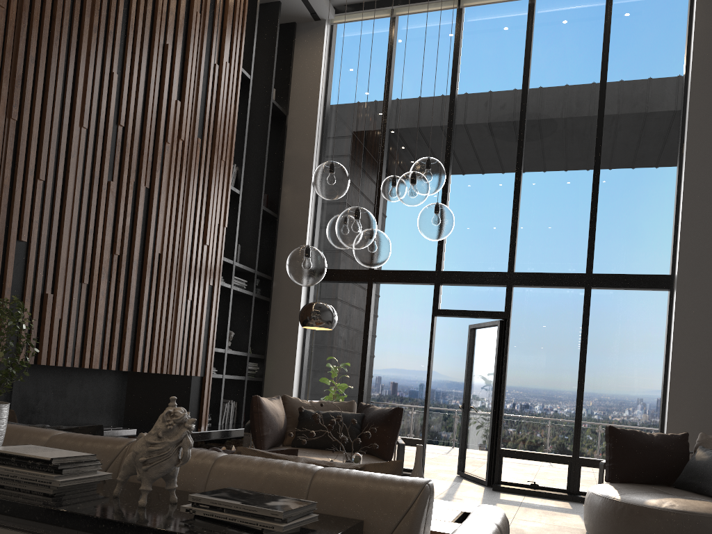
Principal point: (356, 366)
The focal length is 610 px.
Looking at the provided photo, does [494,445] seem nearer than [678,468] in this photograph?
No

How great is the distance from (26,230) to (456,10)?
6.03 metres

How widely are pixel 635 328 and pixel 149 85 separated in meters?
5.45

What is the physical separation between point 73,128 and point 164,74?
4.25 ft

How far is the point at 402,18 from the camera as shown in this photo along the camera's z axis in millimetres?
7832

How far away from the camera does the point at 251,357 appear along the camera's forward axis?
7.61m

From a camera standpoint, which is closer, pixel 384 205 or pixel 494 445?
pixel 494 445

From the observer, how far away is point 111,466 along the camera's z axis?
192cm

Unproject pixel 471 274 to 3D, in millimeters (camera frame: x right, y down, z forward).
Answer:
(1376, -1091, 7235)

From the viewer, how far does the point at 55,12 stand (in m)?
4.28

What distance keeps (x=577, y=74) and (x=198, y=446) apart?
614cm

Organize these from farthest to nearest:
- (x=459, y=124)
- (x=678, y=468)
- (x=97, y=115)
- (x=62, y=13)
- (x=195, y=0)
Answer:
(x=459, y=124), (x=195, y=0), (x=678, y=468), (x=97, y=115), (x=62, y=13)

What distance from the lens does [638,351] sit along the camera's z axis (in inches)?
263

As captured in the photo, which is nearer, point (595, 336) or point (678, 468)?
point (678, 468)

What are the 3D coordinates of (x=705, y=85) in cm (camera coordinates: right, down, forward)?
(365, -294, 636)

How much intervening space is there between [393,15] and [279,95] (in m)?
1.74

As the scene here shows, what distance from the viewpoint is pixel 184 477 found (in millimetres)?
1825

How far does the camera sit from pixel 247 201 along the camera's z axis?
757 cm

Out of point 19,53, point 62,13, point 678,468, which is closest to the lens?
point 19,53

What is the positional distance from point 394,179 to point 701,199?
13.6 ft

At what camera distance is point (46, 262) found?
439 centimetres

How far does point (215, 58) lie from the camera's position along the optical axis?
6.15 m

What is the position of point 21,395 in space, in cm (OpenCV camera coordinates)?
(-264, 24, 479)
